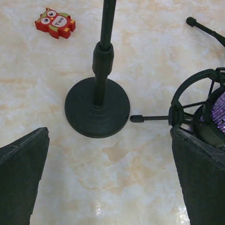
In the left-right direction, the round-base stand at <96, 109> is displaced from the claw by 0.8 in left.
The gripper's remaining advance to be level with the round-base stand at <96, 109> is 5.5 in.
